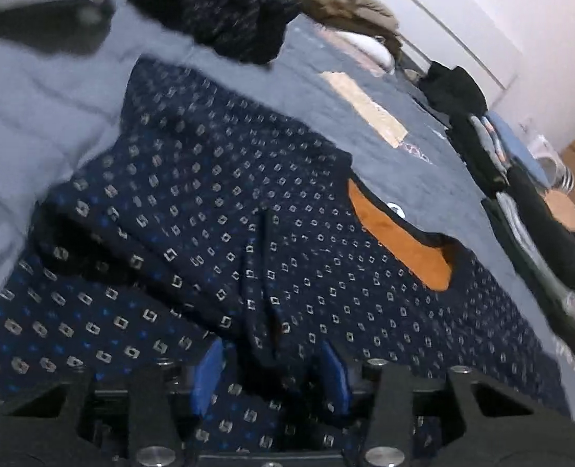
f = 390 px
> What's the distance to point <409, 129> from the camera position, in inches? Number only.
32.1
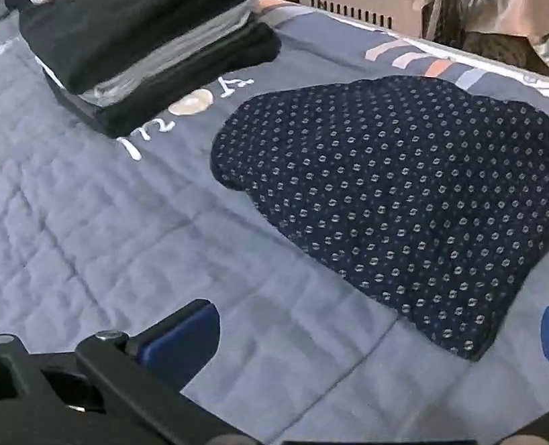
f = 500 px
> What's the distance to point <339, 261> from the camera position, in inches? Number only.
14.0
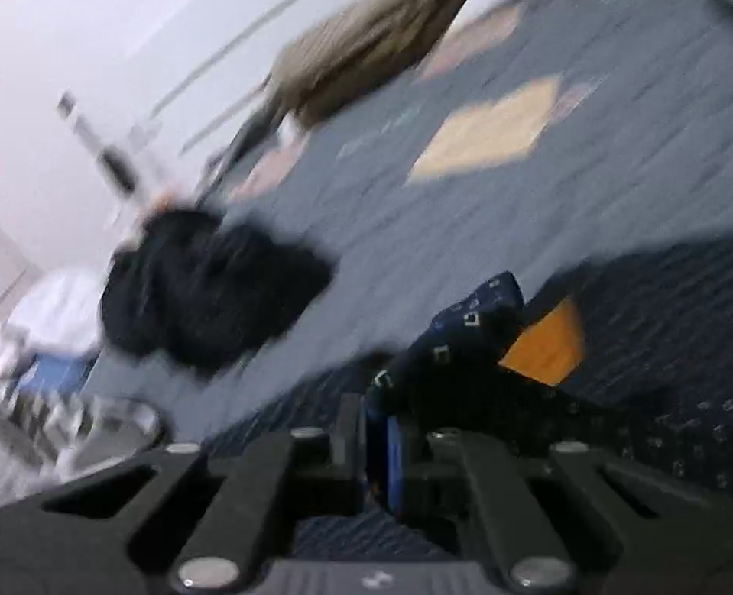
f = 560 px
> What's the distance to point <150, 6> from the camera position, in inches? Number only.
61.3
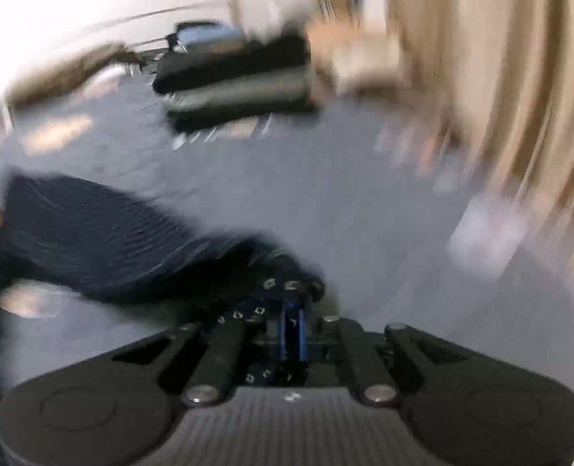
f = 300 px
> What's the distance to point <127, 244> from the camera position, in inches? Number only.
9.5
